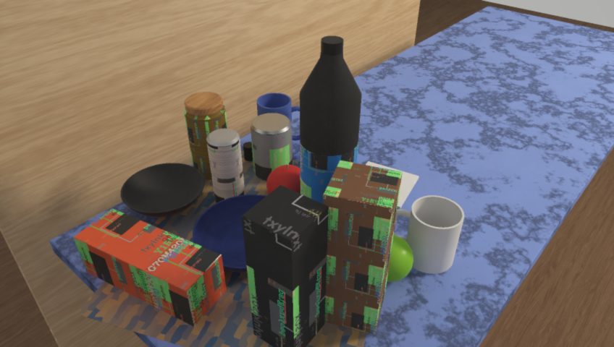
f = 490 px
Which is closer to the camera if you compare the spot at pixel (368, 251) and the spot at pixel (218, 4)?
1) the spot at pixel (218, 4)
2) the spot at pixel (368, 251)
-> 2) the spot at pixel (368, 251)
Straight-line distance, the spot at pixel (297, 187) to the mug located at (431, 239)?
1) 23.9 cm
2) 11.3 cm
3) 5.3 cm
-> 1) 23.9 cm
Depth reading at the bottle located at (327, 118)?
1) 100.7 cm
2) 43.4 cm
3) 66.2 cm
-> 3) 66.2 cm
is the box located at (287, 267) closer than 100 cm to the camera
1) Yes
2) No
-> 1) Yes
